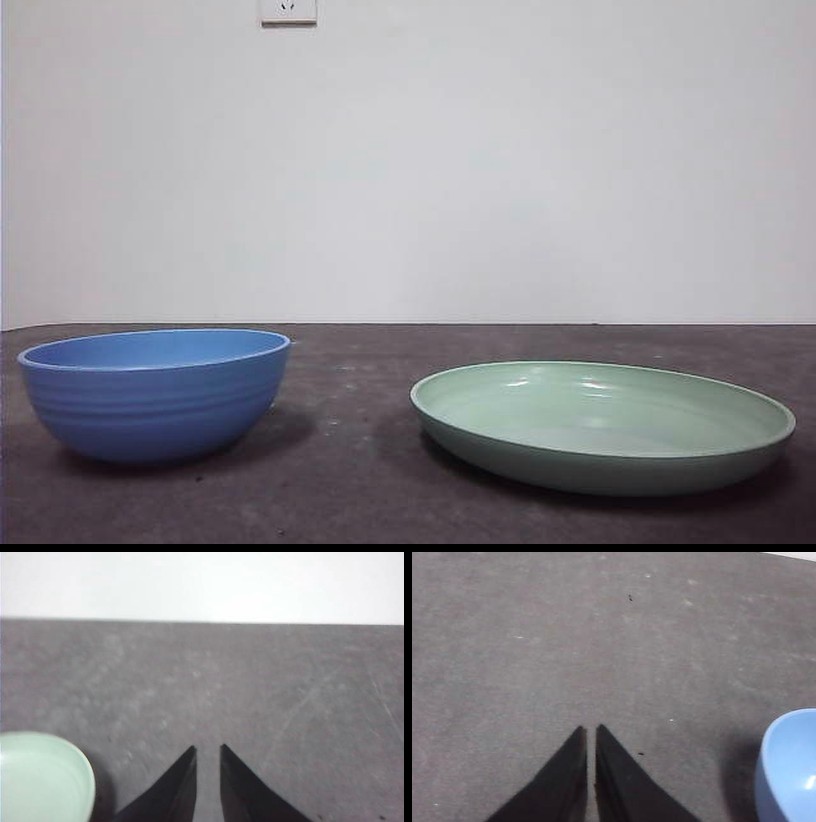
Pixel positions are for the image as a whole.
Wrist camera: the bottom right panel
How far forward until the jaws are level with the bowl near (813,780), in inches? 4.3in
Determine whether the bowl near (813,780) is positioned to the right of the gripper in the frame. yes
